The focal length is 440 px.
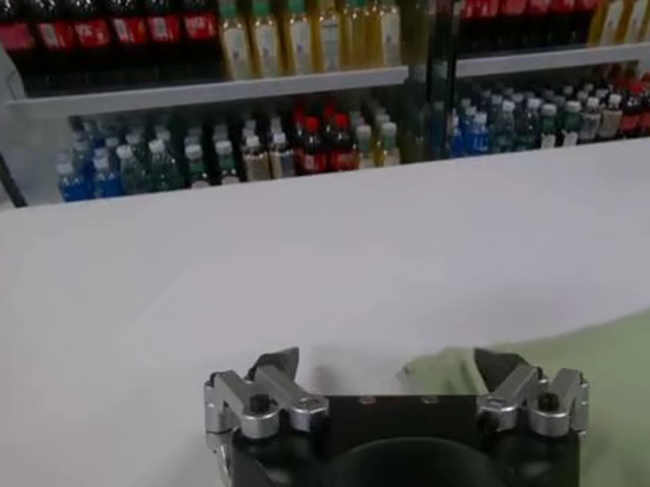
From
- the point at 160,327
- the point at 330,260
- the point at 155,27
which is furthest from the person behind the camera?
the point at 155,27

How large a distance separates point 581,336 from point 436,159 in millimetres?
952

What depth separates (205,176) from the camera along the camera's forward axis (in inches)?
45.46

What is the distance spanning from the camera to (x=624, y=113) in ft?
4.049

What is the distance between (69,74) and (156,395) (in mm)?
999

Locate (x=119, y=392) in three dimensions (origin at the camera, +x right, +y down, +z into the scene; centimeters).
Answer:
(-10.7, 7.8, 23.7)

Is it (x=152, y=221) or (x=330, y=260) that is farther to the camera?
(x=152, y=221)

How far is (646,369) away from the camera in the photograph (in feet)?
0.718

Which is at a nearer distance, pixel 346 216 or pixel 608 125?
pixel 346 216

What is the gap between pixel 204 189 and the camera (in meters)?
0.420

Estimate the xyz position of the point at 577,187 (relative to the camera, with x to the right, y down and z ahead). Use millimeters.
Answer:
(233, -52, 381)

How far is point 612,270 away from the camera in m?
0.286

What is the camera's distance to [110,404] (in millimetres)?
231

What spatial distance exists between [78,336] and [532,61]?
1202mm

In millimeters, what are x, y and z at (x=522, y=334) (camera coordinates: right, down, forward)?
(116, 53, 246)

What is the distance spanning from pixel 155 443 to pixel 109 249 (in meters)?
0.185

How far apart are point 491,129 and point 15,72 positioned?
116.3 centimetres

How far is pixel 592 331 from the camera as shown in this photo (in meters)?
0.243

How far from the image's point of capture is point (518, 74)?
137.5 cm

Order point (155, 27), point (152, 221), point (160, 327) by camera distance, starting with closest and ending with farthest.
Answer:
point (160, 327), point (152, 221), point (155, 27)

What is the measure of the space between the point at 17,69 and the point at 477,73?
1046 mm

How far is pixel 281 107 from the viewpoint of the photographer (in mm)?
1282

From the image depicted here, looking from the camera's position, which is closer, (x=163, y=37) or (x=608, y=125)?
(x=163, y=37)
